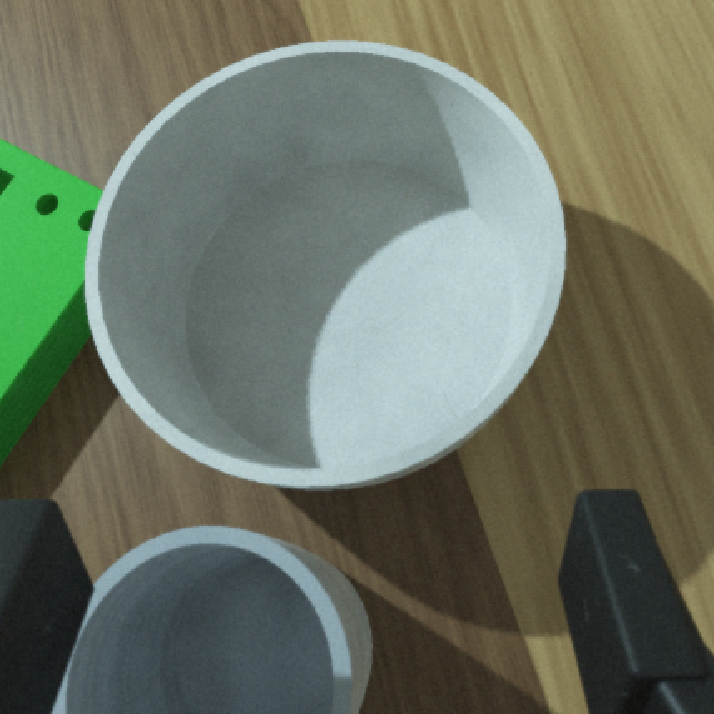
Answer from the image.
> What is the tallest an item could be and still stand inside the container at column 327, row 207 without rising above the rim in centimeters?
4.7
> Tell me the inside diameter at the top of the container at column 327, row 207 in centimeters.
11.4
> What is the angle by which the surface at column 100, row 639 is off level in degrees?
89
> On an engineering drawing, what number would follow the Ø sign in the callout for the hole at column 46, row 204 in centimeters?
0.8
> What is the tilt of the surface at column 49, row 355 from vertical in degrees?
0
